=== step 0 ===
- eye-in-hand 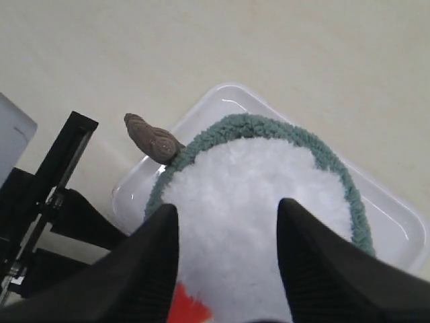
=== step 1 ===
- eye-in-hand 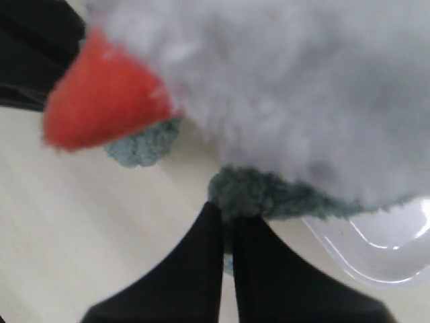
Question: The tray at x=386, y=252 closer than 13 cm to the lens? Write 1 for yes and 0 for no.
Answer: 0

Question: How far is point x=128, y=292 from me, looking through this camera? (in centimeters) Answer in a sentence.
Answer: Point x=128, y=292 sits about 6.2 cm away.

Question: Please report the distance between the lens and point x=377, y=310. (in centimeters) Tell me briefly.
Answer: 5.2 cm or so.

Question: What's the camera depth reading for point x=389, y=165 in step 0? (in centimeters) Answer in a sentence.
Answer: I'd say 35.0 cm.

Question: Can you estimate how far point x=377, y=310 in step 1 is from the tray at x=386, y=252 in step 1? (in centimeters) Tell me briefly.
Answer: Close to 16.3 cm.

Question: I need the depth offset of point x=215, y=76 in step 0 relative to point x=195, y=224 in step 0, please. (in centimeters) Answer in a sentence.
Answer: Point x=215, y=76 in step 0 is farther by 24.2 cm.

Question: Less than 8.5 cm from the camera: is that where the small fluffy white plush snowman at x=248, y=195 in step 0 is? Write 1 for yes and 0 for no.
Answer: 0

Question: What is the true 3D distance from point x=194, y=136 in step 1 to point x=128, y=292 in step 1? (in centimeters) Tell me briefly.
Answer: Around 16.1 cm, point to point.

